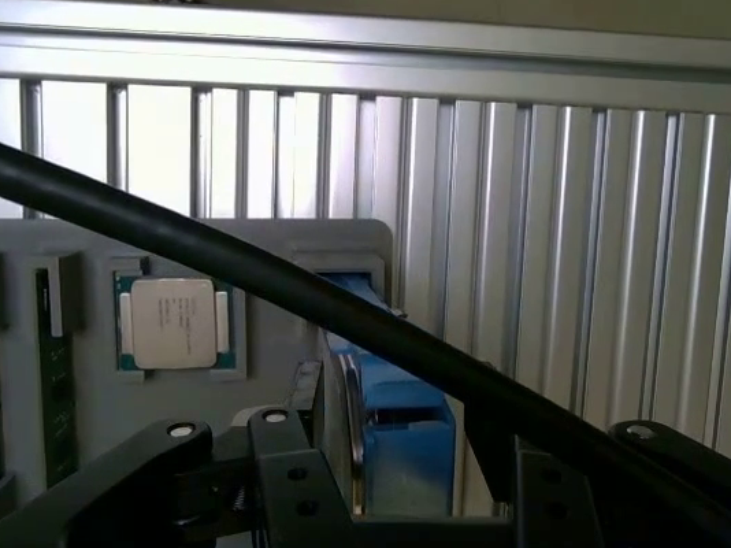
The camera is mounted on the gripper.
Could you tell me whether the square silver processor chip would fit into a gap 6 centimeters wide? Yes.
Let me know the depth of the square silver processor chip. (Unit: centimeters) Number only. 24.4
